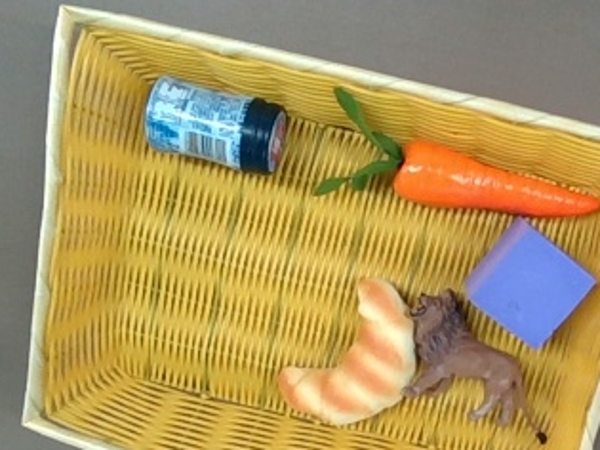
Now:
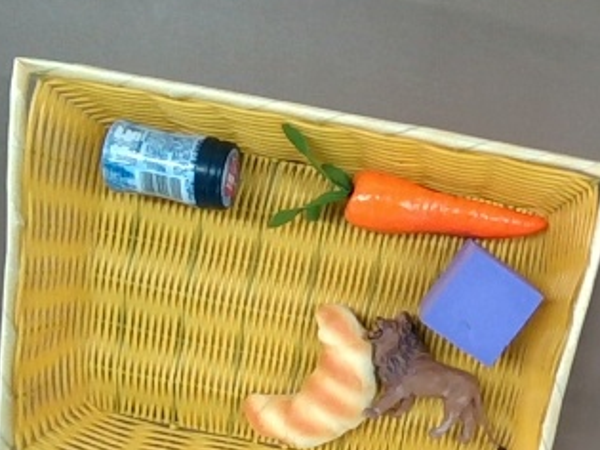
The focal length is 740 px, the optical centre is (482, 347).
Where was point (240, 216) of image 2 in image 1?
[283, 182]
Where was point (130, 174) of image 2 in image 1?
[174, 133]
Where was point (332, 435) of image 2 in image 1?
[368, 413]
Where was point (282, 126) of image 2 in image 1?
[334, 90]
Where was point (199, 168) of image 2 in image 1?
[245, 130]
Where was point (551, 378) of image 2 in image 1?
[599, 364]
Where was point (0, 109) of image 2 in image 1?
[39, 60]
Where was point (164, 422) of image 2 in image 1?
[195, 391]
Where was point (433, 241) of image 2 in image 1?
[481, 217]
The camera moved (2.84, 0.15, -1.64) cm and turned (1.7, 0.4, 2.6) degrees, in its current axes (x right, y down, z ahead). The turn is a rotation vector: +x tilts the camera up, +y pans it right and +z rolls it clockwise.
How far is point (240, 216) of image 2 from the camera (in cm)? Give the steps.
Same point in image 1: (283, 182)
Lens distortion: small
With the camera's turn undone = (283, 182) rotated by (-1.7, -0.4, -2.6) degrees = (272, 214)
Shift in x = 272 - 240 = 32 px
Pixels from centre = 272 - 482 = -210 px
Depth = (focal length * move right - pixels from centre * move ahead) / shift = (740 * 2.84 - (-210) * (-1.64)) / 32 = (2101.6 - 344.4) / 32 = 1757.2 / 32 = 54.9 cm
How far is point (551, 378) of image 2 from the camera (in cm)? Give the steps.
Same point in image 1: (599, 364)
Lens distortion: small
With the camera's turn undone = (599, 364) rotated by (-1.7, -0.4, -2.6) degrees = (595, 381)
Shift in x = 595 - 551 = 44 px
Pixels from centre = 595 - 482 = 113 px
Depth = (focal length * move right - pixels from centre * move ahead) / shift = (740 * 2.84 - 113 * (-1.64)) / 44 = (2101.6 - (-185.32)) / 44 = 2286.92 / 44 = 52.0 cm
